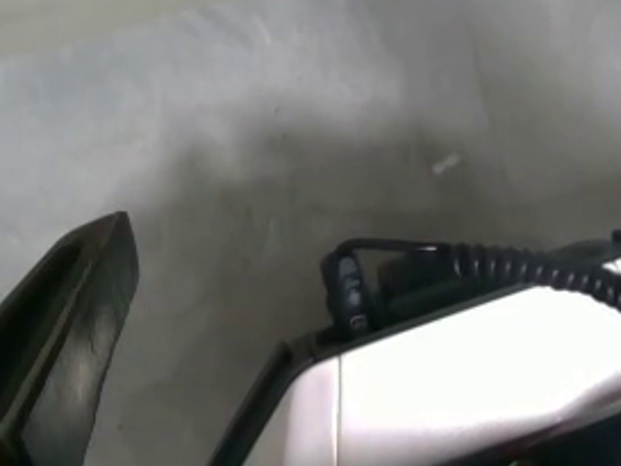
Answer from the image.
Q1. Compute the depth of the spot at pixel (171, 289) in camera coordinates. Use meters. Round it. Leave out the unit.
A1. 0.65

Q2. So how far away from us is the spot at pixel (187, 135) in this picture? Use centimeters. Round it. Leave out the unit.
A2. 63

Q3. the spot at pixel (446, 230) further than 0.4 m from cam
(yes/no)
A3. Yes

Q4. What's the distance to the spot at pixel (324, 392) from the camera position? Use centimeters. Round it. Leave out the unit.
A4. 42

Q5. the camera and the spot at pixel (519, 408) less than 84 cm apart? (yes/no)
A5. Yes

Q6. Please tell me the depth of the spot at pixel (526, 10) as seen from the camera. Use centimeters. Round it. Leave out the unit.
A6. 65

